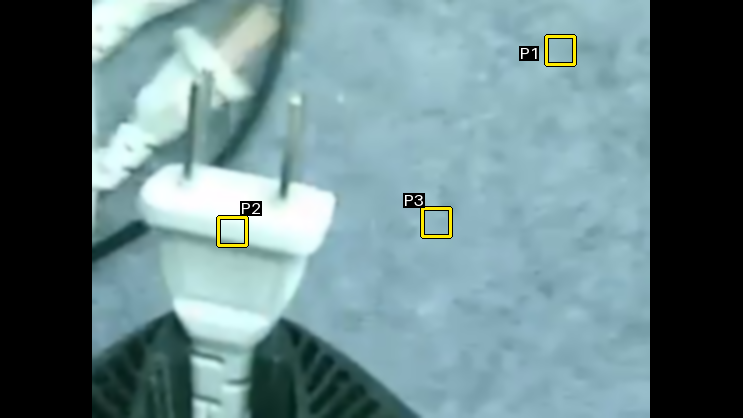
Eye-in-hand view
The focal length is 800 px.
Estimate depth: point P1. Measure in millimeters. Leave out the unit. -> 199
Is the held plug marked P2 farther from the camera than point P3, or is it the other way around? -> point P3
